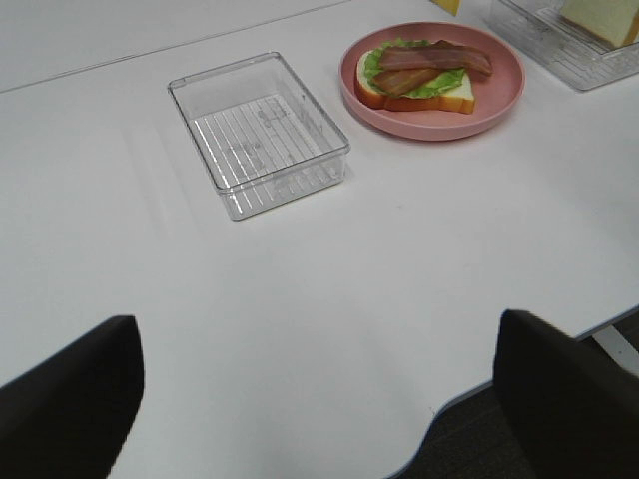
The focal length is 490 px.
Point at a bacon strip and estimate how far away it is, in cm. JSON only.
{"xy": [444, 55], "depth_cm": 56.8}
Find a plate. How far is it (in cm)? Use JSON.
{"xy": [497, 92], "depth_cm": 57.2}
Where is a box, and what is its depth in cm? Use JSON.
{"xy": [272, 149], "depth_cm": 53.8}
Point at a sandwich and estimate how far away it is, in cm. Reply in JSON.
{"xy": [402, 75], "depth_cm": 55.5}
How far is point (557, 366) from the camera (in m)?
0.094
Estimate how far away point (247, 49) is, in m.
0.673
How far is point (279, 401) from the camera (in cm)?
35.8
